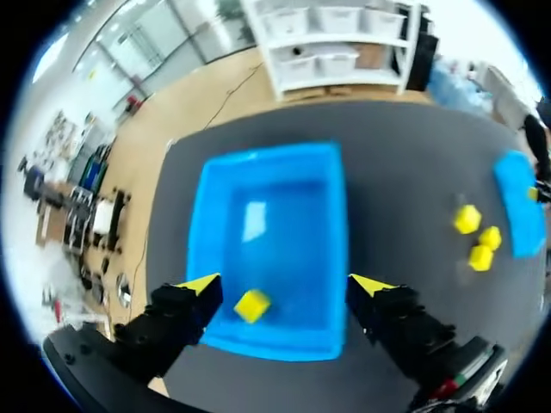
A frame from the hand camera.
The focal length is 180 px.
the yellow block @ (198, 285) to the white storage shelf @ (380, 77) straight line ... 1699 millimeters
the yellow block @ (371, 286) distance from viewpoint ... 83 millimeters
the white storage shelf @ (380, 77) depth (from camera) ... 1026 millimeters
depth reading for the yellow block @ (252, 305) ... 195 millimeters
